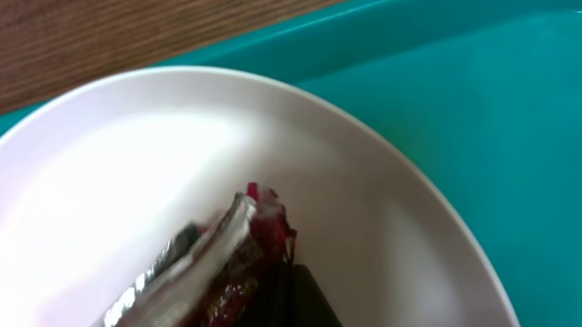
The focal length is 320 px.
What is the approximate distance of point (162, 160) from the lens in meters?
0.103

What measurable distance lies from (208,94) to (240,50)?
0.063ft

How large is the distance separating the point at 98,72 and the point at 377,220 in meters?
0.118

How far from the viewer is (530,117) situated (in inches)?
3.76

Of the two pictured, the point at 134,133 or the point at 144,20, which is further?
the point at 144,20

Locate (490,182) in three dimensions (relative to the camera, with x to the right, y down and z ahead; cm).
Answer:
(6.0, 0.6, 9.6)

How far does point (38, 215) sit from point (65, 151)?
0.026 m

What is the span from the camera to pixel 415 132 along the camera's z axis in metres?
0.101

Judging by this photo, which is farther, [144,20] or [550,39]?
[144,20]

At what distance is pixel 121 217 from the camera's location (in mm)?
109

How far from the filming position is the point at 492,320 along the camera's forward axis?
0.078 metres

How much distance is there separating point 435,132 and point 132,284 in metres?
0.111

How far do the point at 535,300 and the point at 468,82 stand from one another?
0.218 ft

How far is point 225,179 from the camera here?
102mm

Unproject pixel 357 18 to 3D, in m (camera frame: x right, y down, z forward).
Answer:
(0.020, -0.043, 0.096)

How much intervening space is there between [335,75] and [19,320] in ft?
0.456

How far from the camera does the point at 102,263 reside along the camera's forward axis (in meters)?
0.111

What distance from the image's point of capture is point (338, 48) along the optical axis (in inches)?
4.02

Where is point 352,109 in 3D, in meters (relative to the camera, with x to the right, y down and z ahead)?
(0.020, -0.018, 0.106)

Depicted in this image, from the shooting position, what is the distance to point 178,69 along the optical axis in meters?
0.089

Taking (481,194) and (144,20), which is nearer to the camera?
(481,194)
